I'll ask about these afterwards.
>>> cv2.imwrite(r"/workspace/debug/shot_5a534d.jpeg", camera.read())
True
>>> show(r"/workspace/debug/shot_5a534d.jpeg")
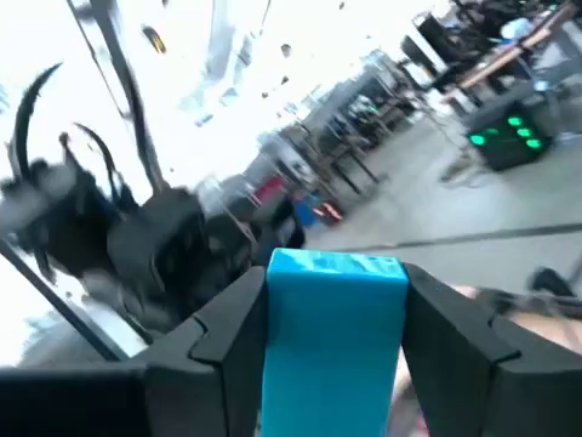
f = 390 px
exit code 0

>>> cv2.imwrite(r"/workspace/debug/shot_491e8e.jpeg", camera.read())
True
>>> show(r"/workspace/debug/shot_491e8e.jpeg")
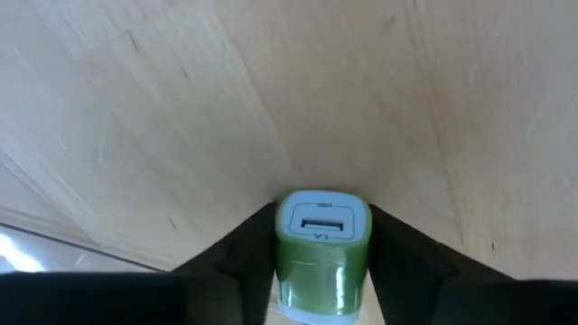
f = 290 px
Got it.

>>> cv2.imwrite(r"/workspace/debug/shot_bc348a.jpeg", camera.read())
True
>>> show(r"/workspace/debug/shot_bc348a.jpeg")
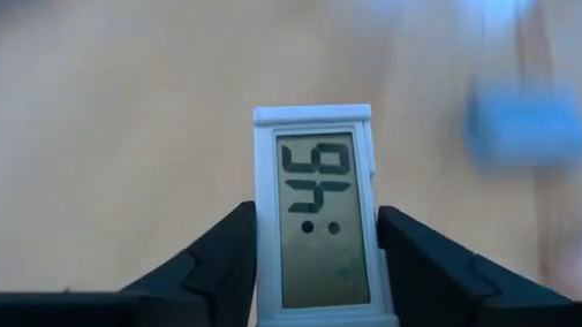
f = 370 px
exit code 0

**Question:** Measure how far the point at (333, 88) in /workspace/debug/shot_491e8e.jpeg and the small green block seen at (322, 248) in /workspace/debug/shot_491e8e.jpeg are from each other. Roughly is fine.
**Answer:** I'd say 48 millimetres.

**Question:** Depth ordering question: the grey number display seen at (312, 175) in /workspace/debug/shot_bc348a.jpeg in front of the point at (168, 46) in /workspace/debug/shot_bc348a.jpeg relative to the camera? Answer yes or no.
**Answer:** yes

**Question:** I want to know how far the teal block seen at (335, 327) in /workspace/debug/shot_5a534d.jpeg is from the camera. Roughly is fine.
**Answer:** Around 90 millimetres.

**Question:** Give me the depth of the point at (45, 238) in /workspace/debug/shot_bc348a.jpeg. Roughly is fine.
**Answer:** Its depth is about 181 millimetres.

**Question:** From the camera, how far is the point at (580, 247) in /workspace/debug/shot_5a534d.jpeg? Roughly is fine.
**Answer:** About 1939 millimetres.

